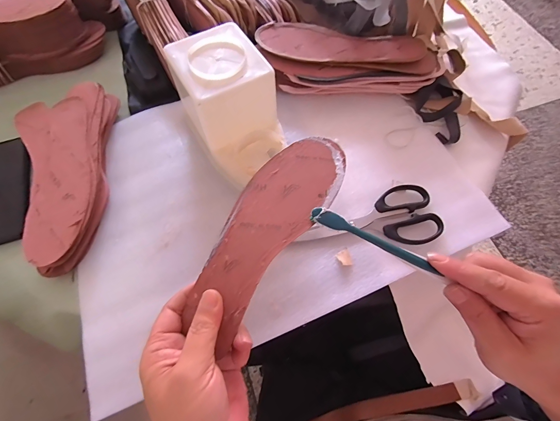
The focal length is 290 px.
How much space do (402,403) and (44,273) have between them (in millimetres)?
468

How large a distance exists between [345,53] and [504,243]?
1.036 m

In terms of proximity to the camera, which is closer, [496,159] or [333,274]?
[333,274]

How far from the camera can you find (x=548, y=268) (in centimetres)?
104.1

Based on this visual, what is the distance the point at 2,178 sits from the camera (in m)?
0.582

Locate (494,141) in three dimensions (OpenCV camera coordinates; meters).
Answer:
(0.320, -0.103, 0.439)

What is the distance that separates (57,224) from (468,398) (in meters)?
0.526

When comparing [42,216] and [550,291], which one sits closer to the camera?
[550,291]

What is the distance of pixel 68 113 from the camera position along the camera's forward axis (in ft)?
1.386

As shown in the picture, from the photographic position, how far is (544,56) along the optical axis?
1.498 metres

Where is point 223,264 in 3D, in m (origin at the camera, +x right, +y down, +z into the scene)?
(-0.049, 0.046, 0.252)

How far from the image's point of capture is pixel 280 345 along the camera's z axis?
0.456 m

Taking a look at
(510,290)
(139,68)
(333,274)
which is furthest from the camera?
(139,68)

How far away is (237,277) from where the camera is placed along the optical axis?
0.249 m

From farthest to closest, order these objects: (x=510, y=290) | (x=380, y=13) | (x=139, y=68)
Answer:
(x=139, y=68) > (x=380, y=13) > (x=510, y=290)

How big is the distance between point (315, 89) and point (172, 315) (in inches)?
14.83

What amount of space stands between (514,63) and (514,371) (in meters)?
1.823

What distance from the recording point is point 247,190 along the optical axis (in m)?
0.272

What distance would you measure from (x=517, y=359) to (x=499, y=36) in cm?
193.2

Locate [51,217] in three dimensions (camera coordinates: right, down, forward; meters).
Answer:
(-0.273, 0.009, 0.351)

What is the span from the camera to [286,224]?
10.33 inches

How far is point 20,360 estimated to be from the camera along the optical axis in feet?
1.522
